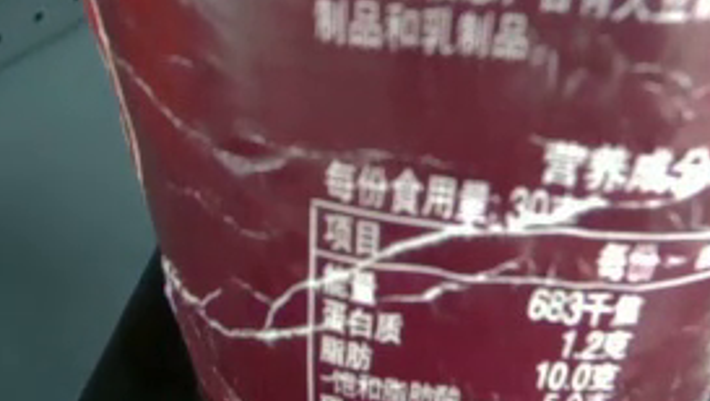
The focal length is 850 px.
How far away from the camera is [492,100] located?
0.136 feet

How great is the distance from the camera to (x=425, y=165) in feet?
0.142

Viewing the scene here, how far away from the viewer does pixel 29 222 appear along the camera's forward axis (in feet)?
1.068

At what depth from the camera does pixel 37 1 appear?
378 millimetres

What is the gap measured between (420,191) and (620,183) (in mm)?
10

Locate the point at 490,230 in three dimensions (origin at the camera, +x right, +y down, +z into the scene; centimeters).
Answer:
(0.7, 0.2, 4.5)

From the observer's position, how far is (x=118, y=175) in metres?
0.355

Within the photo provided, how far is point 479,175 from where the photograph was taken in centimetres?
4.3

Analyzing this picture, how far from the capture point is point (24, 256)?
315mm

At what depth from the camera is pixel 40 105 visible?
367mm

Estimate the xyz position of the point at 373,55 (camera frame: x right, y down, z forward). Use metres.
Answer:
(0.001, -0.007, 0.041)

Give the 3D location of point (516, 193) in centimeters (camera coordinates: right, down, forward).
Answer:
(0.8, 0.0, 4.3)

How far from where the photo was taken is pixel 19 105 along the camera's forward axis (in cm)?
36.4
